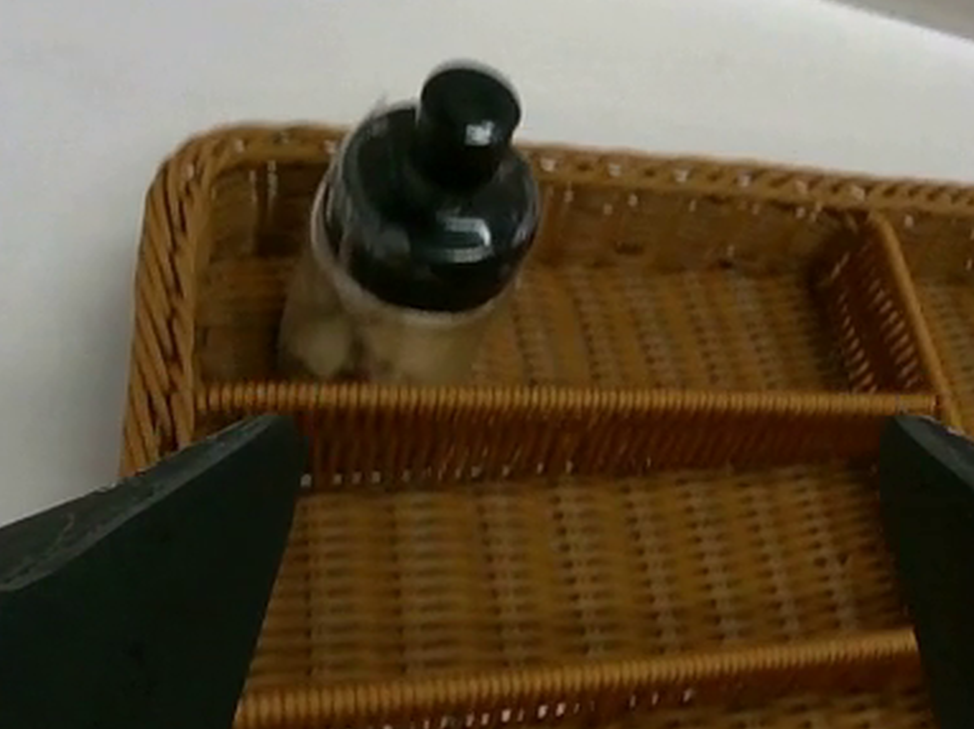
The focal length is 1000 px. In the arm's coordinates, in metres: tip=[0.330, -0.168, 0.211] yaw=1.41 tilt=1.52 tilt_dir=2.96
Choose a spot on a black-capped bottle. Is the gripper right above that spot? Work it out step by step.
Black-capped bottle: pixel (421, 230)
Where the gripper would land: (417, 686)
Gap right in the picture ≈ -0.021 m
Gap up in the picture ≈ 0.098 m
Picture right, in the arm's axes = (cos(yaw), sin(yaw)) = (cos(1.41), sin(1.41)) = (0.160, 0.987)
Picture up, in the arm's axes = (-sin(yaw), cos(yaw)) = (-0.987, 0.160)
Move = gap right × picture right + gap up × picture up = -0.021 × (0.160, 0.987) + 0.098 × (-0.987, 0.160) = (-0.100, -0.005) m
Goal = tip + move = (0.330, -0.168) + (-0.100, -0.005) = (0.230, -0.173) m
Distance to move = √((-0.100)² + (-0.005)²) = 0.100 m
Lined up (within 0.02 m)? 0.100 ≥ 0.02, so no
